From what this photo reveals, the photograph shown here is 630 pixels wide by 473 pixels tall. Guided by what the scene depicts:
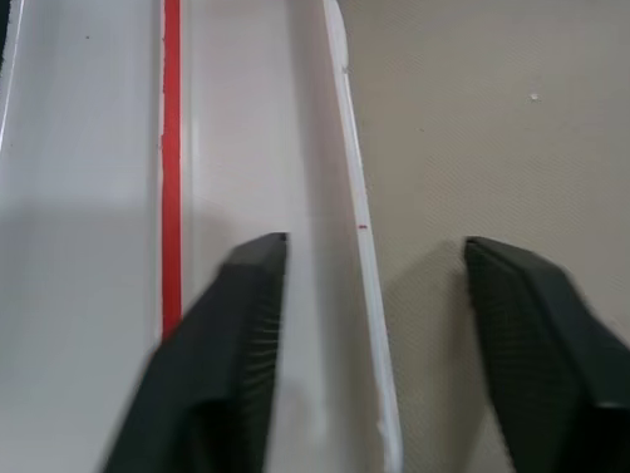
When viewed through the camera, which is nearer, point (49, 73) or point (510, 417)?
point (510, 417)

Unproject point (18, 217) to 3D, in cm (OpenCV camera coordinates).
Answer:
(-6.7, -0.4, 11.5)

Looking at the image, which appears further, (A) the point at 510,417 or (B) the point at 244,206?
(B) the point at 244,206

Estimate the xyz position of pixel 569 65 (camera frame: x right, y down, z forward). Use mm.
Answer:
(64, -43, 118)

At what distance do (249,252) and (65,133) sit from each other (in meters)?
0.059

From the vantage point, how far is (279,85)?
0.124 metres

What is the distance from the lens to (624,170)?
10.8cm

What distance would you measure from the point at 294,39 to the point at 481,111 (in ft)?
0.170

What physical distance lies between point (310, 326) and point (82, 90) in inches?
3.27

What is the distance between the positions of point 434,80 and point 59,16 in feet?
0.335

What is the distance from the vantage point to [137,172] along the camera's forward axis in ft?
0.383

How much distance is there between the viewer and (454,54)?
12.1cm

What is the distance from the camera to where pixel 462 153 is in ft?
0.369

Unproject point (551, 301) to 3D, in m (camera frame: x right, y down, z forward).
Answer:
(0.037, 0.010, 0.075)

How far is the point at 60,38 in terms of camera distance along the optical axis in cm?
13.2

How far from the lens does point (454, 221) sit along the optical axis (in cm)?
10.7

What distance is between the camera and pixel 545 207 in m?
0.106

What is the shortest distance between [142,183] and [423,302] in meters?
0.069

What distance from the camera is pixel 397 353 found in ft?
0.322

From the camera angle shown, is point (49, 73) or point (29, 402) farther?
point (49, 73)

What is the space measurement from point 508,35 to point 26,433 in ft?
0.459
